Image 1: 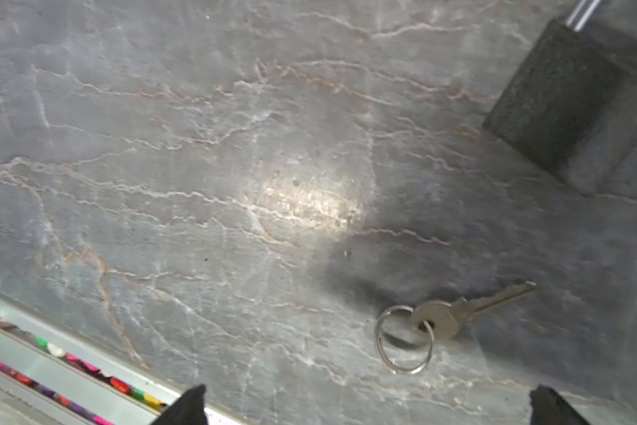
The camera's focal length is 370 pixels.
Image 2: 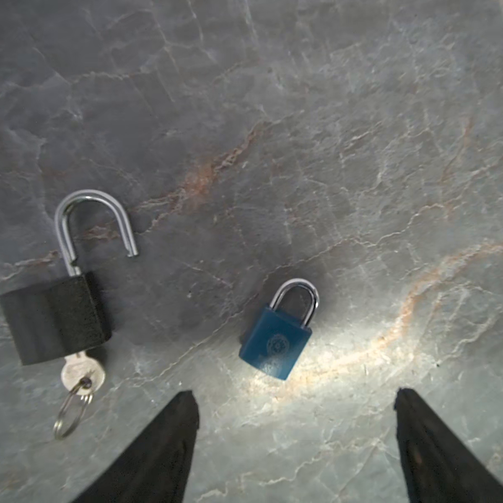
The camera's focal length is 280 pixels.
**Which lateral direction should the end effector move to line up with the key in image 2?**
left

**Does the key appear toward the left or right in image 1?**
right

